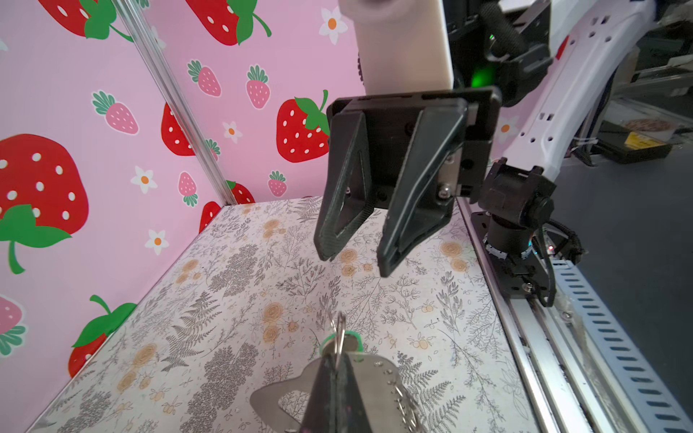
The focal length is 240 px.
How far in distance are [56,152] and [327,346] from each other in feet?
1.997

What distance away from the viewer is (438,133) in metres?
0.115

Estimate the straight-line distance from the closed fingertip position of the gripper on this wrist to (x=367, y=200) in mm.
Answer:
101

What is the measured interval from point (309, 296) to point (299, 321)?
0.159 ft

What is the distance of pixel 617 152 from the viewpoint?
1.786 feet

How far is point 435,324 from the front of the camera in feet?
1.200

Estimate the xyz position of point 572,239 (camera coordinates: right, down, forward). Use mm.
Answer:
(401, 19, 410)

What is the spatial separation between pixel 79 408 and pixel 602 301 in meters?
0.807

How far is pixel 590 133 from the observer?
0.565 m

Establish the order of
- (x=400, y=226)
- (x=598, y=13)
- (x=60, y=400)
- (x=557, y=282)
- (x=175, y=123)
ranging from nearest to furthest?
(x=400, y=226) < (x=598, y=13) < (x=557, y=282) < (x=60, y=400) < (x=175, y=123)

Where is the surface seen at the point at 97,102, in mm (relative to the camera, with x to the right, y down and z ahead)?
(-521, -256, 528)

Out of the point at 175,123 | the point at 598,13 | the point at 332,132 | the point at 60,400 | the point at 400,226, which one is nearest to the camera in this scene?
the point at 400,226

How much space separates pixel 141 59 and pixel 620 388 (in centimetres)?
106.1

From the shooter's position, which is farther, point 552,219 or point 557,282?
point 552,219

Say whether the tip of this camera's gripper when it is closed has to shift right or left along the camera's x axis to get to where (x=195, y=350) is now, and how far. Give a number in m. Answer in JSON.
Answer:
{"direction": "left", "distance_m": 0.246}

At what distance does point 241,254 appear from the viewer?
601 millimetres

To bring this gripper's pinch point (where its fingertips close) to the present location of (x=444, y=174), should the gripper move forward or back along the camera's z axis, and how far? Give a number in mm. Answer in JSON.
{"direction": "forward", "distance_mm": 43}

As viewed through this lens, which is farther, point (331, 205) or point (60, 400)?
point (60, 400)

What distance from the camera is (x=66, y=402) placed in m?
0.401

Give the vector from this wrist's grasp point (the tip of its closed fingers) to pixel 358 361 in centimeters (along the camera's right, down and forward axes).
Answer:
(3.1, 11.6, 23.0)

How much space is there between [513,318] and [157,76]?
94.4 cm

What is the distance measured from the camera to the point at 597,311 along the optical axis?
1.083ft

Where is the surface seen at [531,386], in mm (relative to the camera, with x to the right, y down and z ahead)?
(233, 175, 286)

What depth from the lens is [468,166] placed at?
151mm

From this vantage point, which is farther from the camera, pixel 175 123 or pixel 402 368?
pixel 175 123

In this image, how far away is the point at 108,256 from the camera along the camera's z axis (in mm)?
527

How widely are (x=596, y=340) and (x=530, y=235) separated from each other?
5.81 inches
